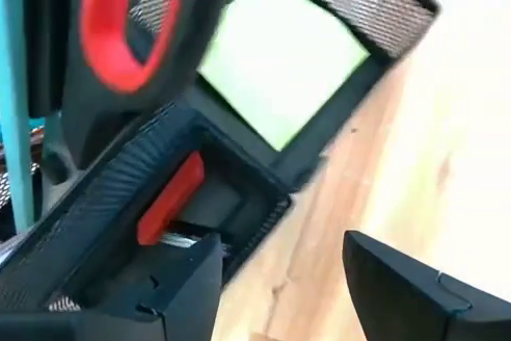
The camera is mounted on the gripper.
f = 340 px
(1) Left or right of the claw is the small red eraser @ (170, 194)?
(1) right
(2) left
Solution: 2
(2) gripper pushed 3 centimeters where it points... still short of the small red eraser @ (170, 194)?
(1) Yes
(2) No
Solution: 1
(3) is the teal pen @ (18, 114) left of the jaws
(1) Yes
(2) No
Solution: 1
